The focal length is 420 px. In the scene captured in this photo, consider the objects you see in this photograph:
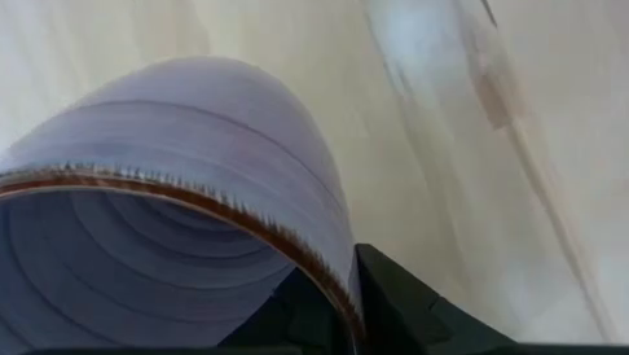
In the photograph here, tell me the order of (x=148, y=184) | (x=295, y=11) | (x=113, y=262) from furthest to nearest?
(x=295, y=11) > (x=113, y=262) > (x=148, y=184)

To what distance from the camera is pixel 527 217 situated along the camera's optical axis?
0.248 meters

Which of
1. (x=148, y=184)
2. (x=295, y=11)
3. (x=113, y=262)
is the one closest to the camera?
(x=148, y=184)

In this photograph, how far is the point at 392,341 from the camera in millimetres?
67

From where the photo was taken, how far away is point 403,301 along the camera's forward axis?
0.239 ft

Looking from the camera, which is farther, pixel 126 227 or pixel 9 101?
pixel 9 101

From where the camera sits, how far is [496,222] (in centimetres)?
25.0

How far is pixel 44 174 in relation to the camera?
0.065m

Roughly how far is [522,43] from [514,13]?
0.053 ft

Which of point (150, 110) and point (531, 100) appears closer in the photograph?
point (150, 110)

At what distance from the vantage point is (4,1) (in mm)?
236

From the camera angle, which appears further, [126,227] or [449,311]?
[126,227]

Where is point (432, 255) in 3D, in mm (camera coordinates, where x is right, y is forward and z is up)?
(72, 255, -48)

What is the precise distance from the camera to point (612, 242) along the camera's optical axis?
0.248m

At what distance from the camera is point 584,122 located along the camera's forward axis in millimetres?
236

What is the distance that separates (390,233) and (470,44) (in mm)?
115

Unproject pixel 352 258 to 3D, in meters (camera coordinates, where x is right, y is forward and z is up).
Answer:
(0.008, 0.093, -0.018)

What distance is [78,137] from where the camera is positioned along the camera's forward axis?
0.073m

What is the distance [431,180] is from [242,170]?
18.7 cm

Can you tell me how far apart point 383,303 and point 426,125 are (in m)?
0.184

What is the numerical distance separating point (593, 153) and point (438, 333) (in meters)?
0.229

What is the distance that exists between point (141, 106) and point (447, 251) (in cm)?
21.4

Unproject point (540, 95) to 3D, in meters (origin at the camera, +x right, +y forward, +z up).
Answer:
(0.125, 0.235, 0.045)
